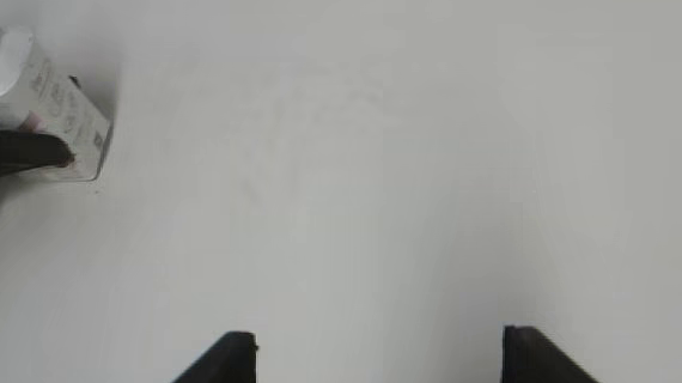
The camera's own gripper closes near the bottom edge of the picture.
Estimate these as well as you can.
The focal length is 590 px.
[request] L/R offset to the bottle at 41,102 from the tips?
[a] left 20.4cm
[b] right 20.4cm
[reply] a
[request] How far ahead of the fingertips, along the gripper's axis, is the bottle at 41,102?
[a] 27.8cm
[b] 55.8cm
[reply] a
